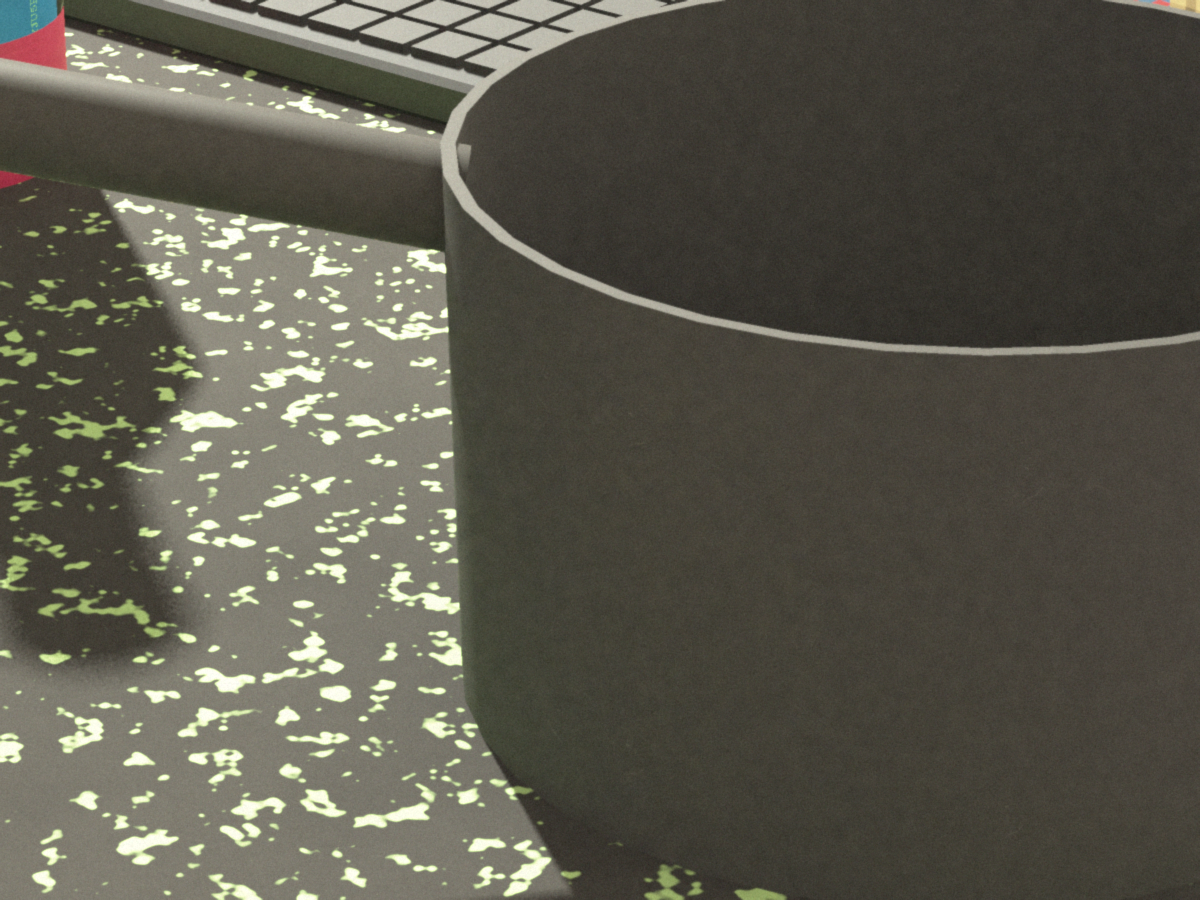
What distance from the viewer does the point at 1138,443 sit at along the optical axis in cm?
72.6

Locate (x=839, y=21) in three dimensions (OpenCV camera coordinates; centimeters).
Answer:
(5.2, -9.3, 89.3)

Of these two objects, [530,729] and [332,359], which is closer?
[530,729]

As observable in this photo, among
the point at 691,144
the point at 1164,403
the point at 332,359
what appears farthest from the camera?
the point at 332,359

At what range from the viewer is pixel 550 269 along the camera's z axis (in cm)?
74.8

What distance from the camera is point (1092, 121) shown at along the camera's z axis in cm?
89.5

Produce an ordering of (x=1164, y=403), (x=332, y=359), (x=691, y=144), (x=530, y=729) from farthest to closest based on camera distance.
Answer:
(x=332, y=359), (x=691, y=144), (x=530, y=729), (x=1164, y=403)

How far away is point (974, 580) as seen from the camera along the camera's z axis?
0.734m

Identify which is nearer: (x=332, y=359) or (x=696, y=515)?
(x=696, y=515)

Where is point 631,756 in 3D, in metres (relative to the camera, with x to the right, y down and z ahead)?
(0.006, 0.058, 0.777)

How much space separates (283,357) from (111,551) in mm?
109

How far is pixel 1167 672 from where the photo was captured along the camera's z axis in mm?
750

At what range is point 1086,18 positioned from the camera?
2.910ft

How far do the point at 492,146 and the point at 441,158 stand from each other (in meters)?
0.041

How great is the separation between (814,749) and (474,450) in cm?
9.3

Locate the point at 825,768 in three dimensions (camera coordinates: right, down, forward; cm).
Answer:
(4.2, 5.9, 75.6)

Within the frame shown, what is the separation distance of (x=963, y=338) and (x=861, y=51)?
0.236ft

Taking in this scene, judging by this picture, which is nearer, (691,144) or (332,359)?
(691,144)

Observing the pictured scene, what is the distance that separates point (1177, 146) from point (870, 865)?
20.3 centimetres

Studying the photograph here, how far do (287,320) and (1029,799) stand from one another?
0.317 metres

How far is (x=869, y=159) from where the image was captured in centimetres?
90.7

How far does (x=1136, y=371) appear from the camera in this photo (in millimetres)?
719

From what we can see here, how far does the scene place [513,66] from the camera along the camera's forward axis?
2.771ft
